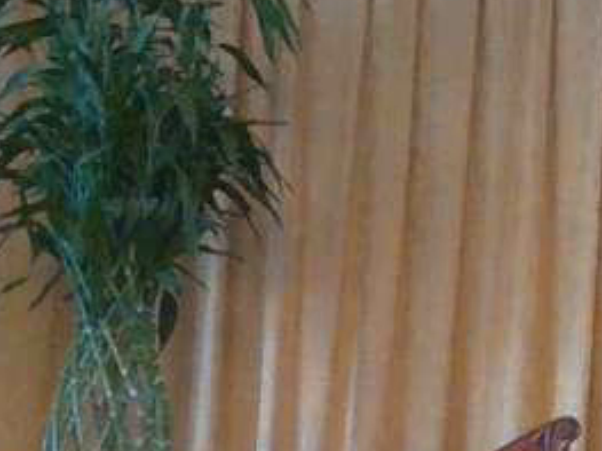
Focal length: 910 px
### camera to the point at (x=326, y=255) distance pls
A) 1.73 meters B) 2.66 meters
B)

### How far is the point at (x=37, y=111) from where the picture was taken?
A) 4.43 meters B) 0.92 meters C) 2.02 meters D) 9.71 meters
C)

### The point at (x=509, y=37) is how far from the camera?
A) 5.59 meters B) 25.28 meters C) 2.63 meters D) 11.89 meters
C)

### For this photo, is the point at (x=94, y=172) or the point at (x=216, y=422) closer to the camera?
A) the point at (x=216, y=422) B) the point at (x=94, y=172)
B)

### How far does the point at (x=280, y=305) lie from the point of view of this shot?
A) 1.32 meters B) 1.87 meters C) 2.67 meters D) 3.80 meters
C)

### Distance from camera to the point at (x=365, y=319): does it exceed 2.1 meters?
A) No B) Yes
B)

